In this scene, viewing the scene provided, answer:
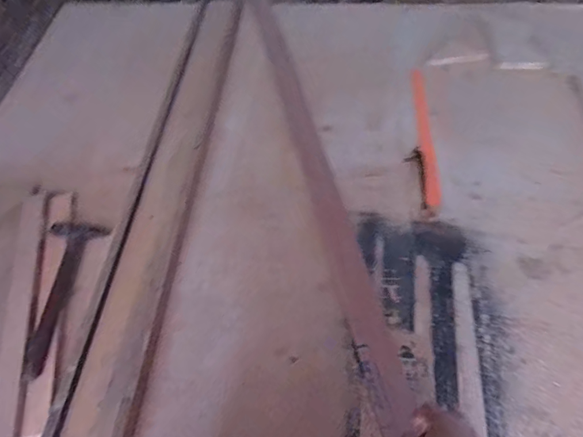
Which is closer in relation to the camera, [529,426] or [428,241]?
[529,426]

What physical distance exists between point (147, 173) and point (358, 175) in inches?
17.84

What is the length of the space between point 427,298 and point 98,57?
1.14m

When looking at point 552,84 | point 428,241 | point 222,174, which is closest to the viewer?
point 428,241

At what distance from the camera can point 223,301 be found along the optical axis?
27.06 inches

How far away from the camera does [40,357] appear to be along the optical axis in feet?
2.09

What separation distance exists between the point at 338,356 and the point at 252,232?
28.1cm

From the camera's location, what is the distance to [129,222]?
75.8 cm

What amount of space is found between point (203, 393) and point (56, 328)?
11.05 inches

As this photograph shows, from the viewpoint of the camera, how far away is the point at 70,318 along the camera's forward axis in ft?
2.20

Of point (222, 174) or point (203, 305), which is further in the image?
point (222, 174)

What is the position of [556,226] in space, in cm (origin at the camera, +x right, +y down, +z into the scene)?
(52.2, 1.5, 73.2)

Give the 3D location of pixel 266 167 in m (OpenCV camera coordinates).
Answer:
(-0.054, -0.111, 0.823)

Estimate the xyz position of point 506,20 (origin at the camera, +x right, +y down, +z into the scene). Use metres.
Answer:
(0.624, -0.573, 1.071)

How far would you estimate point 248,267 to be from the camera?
0.71 m

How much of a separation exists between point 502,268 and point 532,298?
0.07 metres

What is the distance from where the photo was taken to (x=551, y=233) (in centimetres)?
72.5

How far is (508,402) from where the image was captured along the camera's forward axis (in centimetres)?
58.7

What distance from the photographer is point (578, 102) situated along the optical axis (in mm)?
896

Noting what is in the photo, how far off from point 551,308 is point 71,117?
1306 millimetres

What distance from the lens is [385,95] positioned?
925 mm

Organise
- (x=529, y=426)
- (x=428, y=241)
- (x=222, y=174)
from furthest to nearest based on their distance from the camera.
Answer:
(x=222, y=174), (x=428, y=241), (x=529, y=426)

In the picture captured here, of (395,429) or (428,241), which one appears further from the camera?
(428,241)
